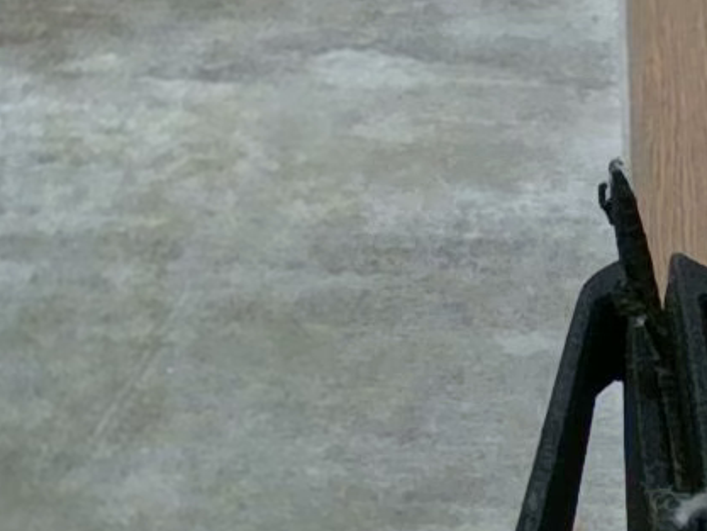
Operator: i need the depth for point [380, 418]
Robot: Depth: 97.3cm.
Operator: Could you tell me how far apart point [44, 290] and point [80, 384] really are?
Robot: It comes to 13.3cm.
Operator: Need depth of point [526, 251] from the camera.
Robot: It's roughly 110.8cm from the lens.
Operator: Please compute the straight-line distance between point [194, 219] and point [339, 287].
Robot: 18.6cm or so.
Operator: Quick one: depth of point [339, 287]?
Robot: It's roughly 109.9cm from the lens.
Operator: Could you work out the distance between point [63, 328] and point [526, 251]?
Robot: 44.6cm or so.
